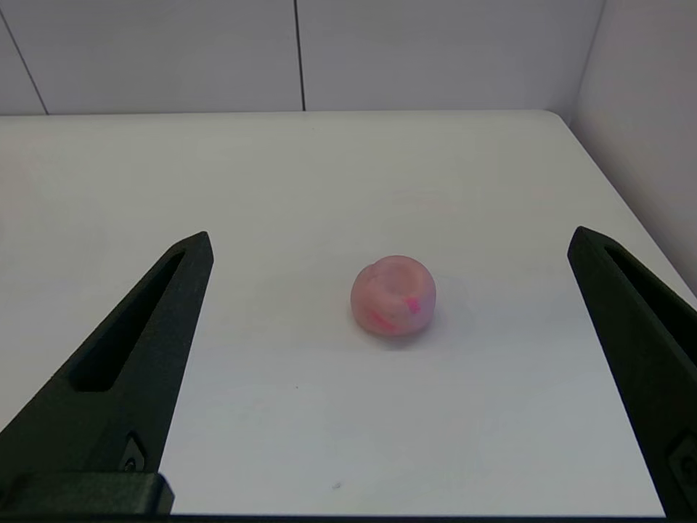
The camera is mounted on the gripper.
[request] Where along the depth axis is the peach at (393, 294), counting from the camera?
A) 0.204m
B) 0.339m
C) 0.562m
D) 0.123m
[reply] B
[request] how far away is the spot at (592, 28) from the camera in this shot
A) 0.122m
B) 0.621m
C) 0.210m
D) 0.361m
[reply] B
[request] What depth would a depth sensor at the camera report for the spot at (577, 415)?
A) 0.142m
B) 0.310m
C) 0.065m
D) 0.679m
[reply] B
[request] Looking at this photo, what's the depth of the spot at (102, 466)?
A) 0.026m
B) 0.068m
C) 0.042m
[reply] B
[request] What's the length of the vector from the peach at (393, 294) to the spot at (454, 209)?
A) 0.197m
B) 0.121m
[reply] A
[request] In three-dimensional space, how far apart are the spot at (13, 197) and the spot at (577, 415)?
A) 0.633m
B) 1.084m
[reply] A
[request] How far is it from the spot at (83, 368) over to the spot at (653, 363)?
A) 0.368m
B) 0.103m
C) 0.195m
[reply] B
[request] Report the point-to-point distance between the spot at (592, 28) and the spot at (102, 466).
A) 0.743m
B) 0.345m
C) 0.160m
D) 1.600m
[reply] A
